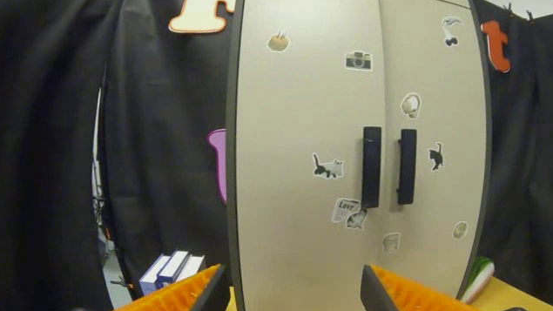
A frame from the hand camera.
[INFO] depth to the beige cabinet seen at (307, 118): 42.6 centimeters.
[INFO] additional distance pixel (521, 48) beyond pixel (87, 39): 10.3 centimeters.
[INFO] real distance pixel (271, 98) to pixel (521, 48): 105.6 centimeters.
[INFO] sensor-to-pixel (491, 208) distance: 78.3 centimeters.
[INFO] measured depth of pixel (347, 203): 43.7 centimeters.
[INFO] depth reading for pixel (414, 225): 45.2 centimeters.
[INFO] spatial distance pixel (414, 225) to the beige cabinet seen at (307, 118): 29.5 centimeters.
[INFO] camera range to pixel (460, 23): 41.7 centimeters.
